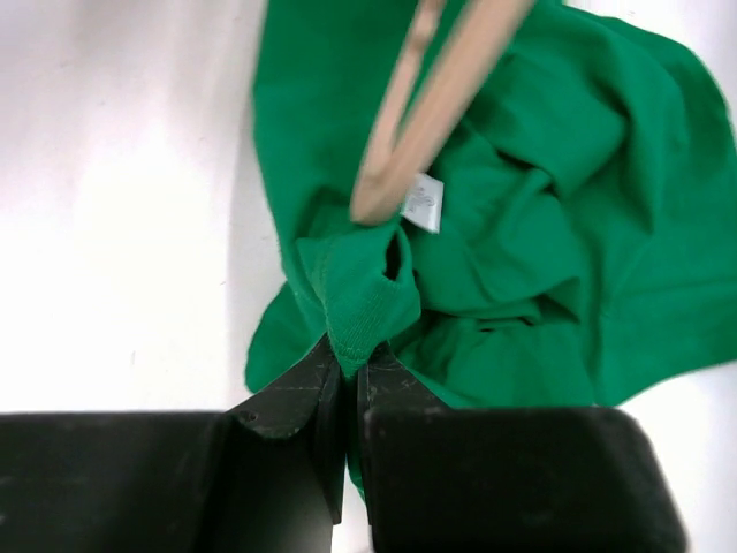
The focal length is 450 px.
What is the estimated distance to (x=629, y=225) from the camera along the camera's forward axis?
0.874 ft

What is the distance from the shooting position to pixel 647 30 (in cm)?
27.9

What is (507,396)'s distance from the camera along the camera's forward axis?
0.818 ft

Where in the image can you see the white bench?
[115, 173]

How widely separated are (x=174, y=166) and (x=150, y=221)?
4.1cm

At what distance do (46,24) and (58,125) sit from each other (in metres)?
0.068

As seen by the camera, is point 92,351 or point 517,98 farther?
point 92,351

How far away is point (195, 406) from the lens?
30.6 cm

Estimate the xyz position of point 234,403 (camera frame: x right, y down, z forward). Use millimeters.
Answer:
(-93, 81, 303)

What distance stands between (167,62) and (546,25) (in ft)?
0.792

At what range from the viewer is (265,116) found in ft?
0.911

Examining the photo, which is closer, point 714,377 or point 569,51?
point 569,51

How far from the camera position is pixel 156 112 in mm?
302

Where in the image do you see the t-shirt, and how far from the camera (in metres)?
(541, 230), 0.225 metres

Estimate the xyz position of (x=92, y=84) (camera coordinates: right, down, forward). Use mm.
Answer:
(-191, -136, 305)

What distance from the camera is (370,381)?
0.092 meters

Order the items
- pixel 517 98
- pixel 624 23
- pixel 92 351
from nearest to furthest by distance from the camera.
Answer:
pixel 517 98 → pixel 624 23 → pixel 92 351

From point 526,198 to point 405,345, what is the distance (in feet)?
0.338

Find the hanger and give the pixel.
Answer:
[443, 92]

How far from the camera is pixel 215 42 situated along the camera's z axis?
0.978ft
